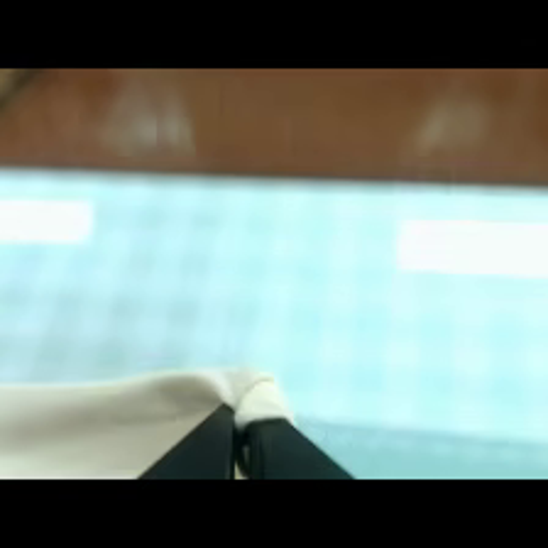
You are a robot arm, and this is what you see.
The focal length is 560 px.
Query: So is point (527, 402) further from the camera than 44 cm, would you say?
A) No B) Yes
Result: B)
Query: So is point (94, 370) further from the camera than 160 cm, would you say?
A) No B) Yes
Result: A)
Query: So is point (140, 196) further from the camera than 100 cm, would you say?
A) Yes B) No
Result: B)
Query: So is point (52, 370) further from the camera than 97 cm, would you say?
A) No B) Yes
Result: A)
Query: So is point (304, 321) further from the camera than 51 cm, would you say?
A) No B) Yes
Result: B)
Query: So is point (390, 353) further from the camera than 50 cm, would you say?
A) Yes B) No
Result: A)
